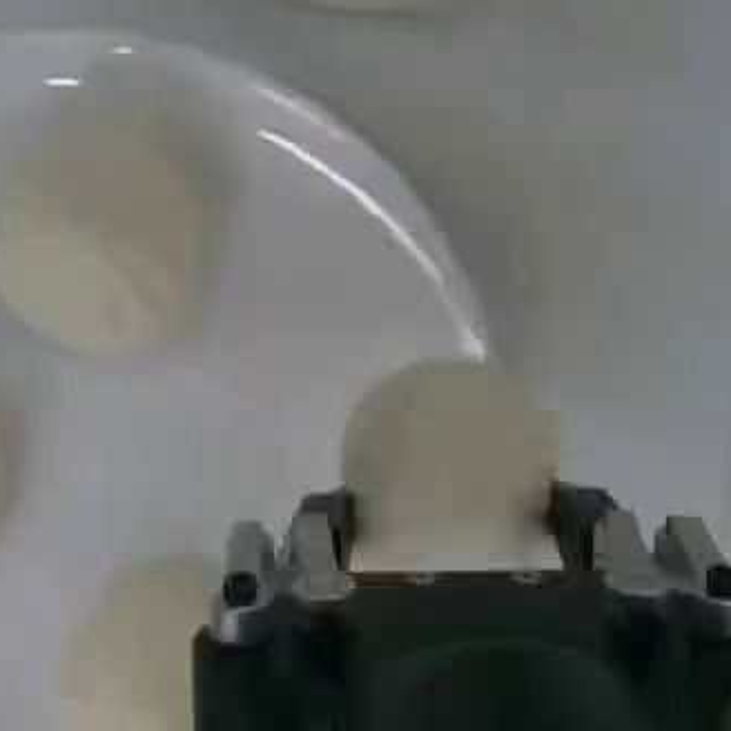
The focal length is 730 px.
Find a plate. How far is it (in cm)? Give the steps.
Position in the image: (172, 444)
Edges: (94, 34), (94, 600)
Span in pixels = 600 - 34 = 566 px
Physical span ~ 20.4 cm
Distance = focal length * physical span / span in pixels = 730 * 20.4 / 566 = 26.3 cm
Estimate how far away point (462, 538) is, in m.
0.19
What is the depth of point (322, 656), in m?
0.12
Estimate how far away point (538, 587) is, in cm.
12.9
